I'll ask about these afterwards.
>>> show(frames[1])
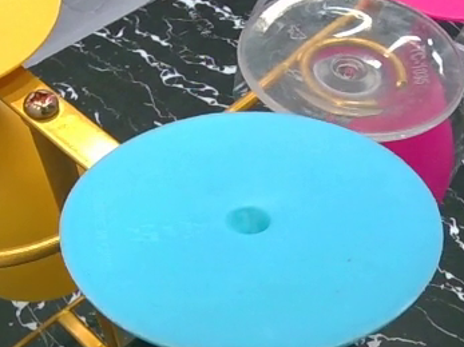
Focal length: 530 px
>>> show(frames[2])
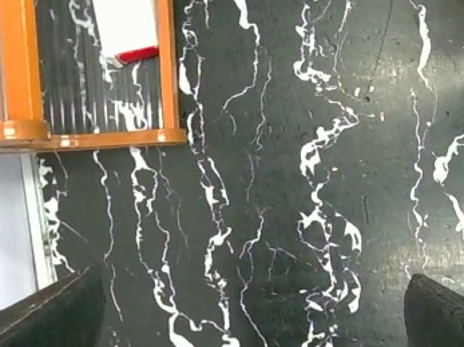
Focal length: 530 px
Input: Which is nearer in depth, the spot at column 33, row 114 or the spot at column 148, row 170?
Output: the spot at column 33, row 114
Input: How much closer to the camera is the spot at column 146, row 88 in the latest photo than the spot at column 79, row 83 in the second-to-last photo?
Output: 17.7 centimeters
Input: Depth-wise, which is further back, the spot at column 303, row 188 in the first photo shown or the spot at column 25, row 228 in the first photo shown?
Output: the spot at column 25, row 228 in the first photo shown
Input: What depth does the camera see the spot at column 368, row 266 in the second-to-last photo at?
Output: approx. 9.3 centimeters
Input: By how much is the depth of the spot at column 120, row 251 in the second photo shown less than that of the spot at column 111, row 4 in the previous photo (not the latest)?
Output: 24.2 centimeters
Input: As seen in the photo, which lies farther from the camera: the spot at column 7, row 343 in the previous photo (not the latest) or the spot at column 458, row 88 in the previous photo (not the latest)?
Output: the spot at column 7, row 343 in the previous photo (not the latest)
